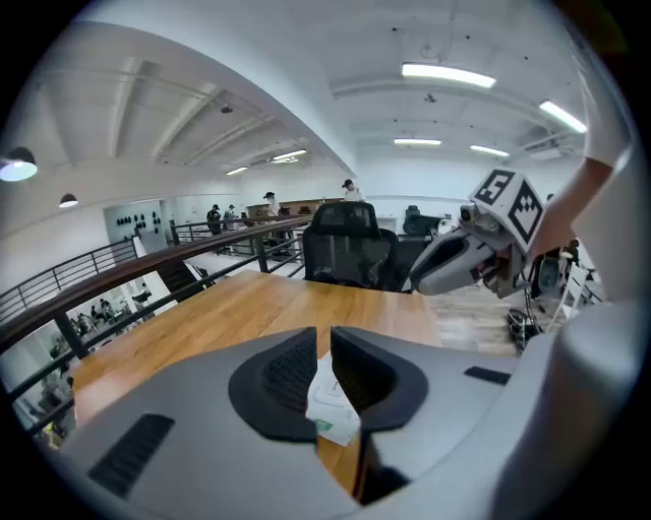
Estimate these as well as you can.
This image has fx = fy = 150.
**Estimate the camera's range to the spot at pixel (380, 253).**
Close to 72.5 cm.

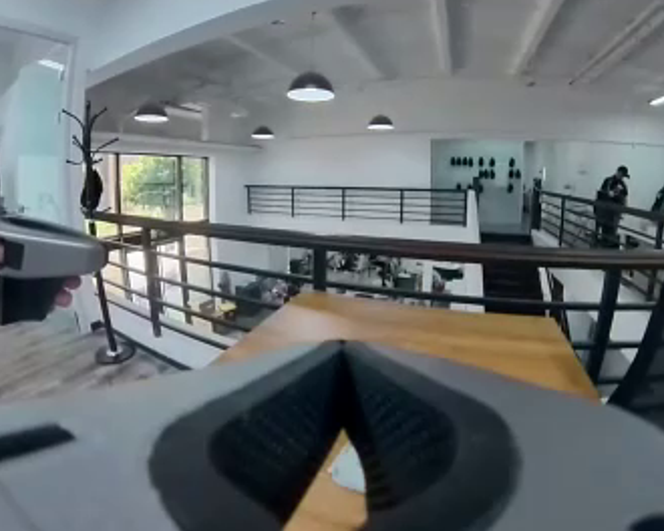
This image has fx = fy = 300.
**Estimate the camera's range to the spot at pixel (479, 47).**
Close to 402.6 cm.

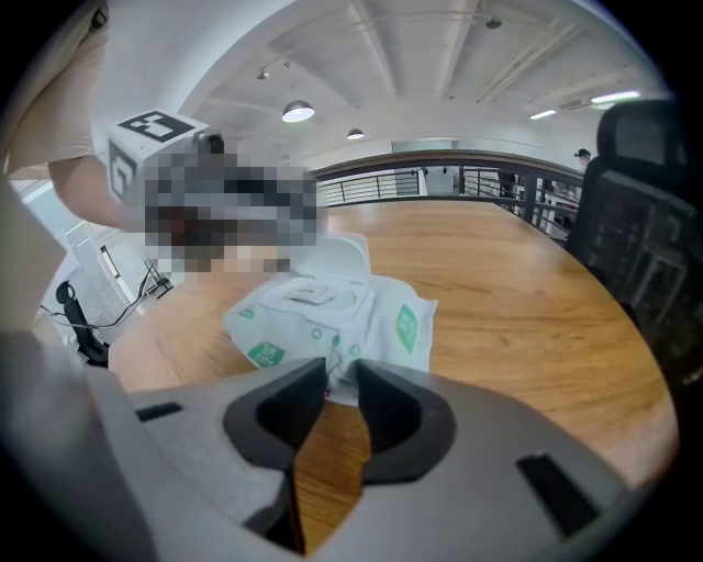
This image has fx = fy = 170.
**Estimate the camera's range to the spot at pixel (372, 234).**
Close to 39.0 cm.

